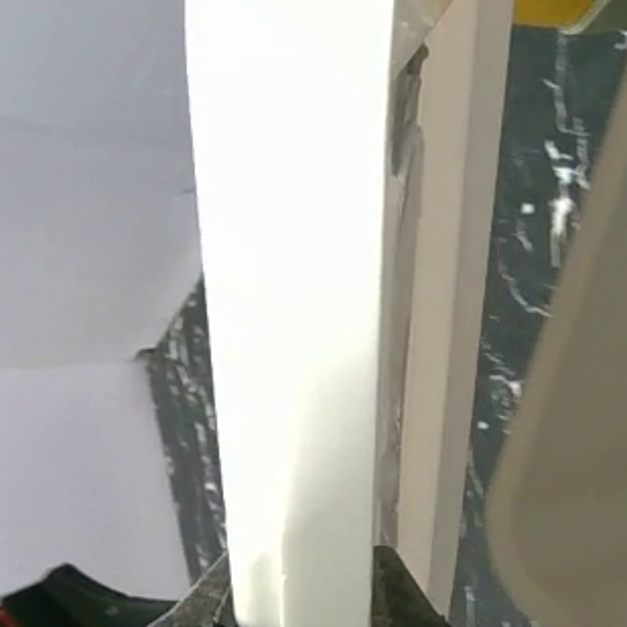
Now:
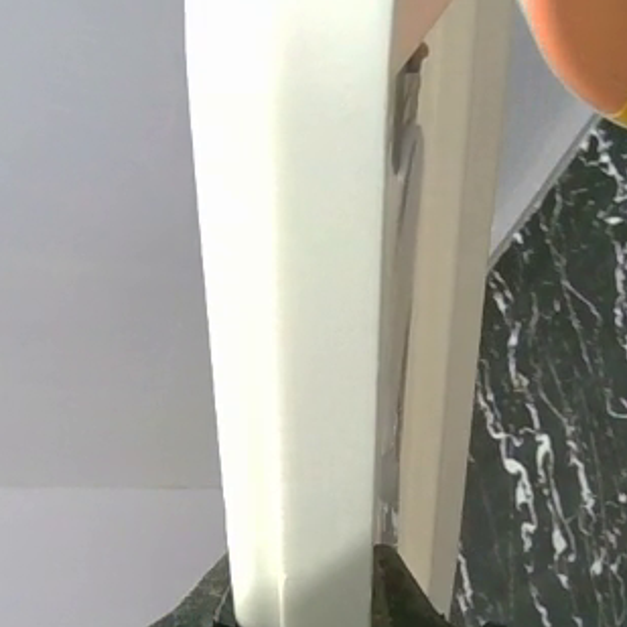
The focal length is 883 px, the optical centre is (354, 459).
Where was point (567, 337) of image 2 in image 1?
hidden
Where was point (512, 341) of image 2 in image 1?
hidden
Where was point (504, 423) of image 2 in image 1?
hidden
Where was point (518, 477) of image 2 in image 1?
hidden
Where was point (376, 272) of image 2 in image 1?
moved
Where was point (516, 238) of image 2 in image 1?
hidden
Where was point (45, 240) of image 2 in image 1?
out of view
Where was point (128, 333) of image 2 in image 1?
out of view
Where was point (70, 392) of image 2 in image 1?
out of view
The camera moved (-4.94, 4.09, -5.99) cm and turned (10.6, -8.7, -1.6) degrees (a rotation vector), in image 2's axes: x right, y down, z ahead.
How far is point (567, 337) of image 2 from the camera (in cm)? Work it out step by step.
Match in image 1: hidden, so can't triangulate
Estimated depth ≈ 66.6 cm
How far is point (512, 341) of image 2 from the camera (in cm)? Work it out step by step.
Match in image 1: hidden, so can't triangulate
Estimated depth ≈ 73.7 cm
